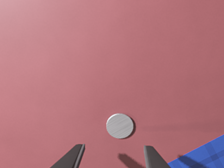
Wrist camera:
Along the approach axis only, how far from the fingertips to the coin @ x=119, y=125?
Approx. 2.1 centimetres.
